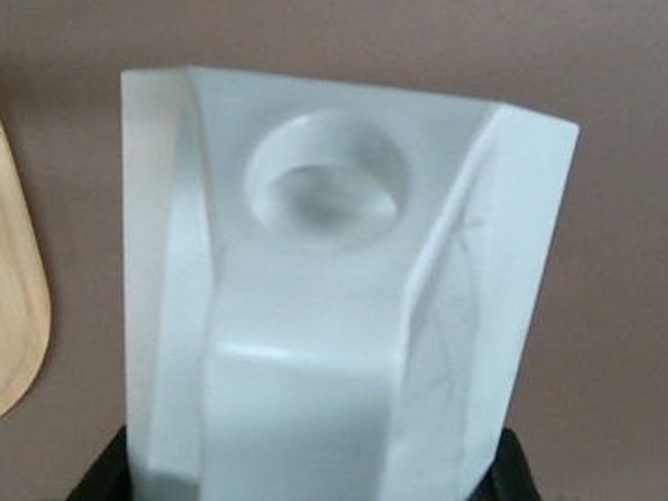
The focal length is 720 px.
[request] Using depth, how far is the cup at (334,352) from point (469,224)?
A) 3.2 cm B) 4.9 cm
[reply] A)
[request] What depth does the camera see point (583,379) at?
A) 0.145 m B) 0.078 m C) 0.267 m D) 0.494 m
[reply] D)
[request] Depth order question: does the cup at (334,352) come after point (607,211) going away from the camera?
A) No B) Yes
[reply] A)
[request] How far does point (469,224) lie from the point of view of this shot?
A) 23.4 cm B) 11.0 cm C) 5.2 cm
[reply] B)
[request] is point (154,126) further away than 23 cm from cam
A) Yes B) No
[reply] B)
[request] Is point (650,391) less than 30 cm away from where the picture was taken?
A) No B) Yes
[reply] A)
